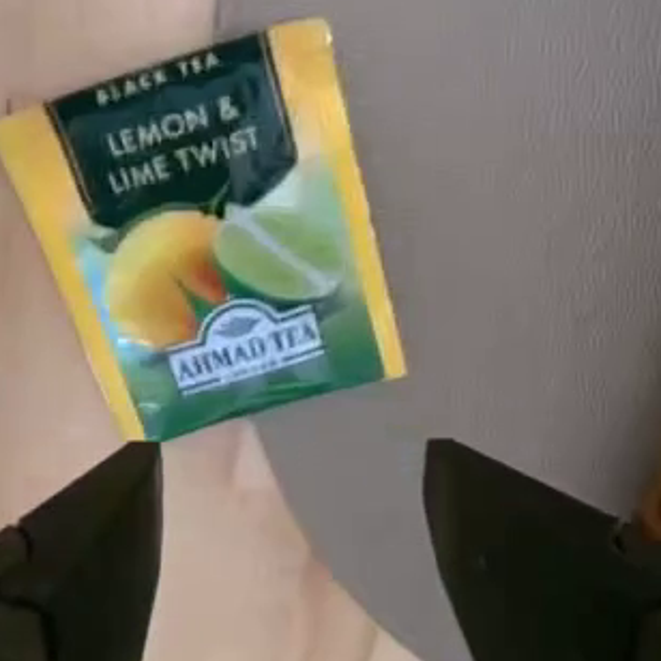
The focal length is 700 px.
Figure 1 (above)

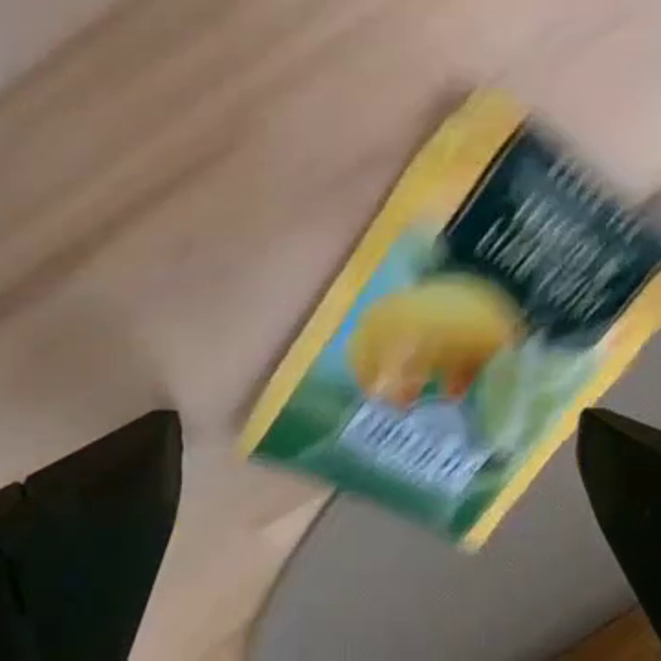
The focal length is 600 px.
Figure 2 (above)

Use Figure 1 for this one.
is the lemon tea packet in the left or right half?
left

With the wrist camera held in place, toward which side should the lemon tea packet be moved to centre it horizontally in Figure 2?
left

